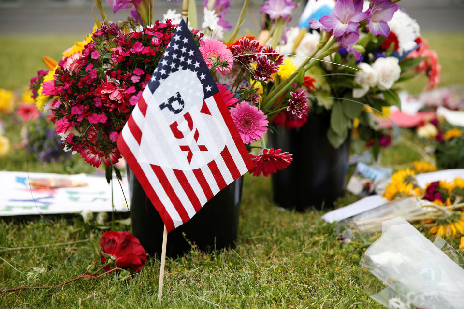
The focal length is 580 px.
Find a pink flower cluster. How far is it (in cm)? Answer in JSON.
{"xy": [105, 87], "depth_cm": 107.9}
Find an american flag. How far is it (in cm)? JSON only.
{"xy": [182, 135], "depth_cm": 106.2}
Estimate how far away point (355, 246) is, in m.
1.30
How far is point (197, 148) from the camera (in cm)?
107.6
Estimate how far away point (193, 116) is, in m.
1.06
